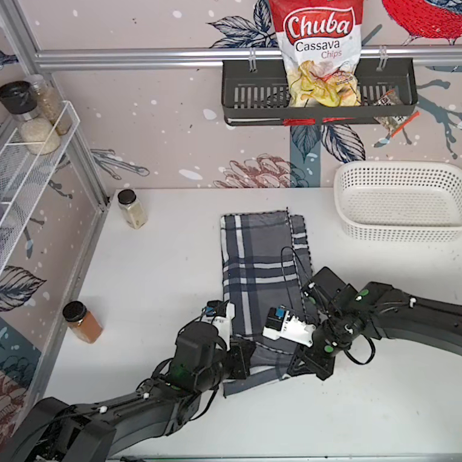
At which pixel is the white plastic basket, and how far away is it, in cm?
(374, 201), 121.0 cm
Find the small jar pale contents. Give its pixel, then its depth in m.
(134, 215), 1.130 m
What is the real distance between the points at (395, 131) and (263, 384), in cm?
57.3
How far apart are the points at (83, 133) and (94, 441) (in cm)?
88.4
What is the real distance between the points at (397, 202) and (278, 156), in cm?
35.1
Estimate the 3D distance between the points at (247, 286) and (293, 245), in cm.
16.6
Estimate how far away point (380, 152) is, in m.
1.199
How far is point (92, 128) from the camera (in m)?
1.116
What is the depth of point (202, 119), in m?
1.109
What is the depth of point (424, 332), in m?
0.583
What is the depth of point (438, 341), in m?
0.574
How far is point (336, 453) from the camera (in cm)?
82.4
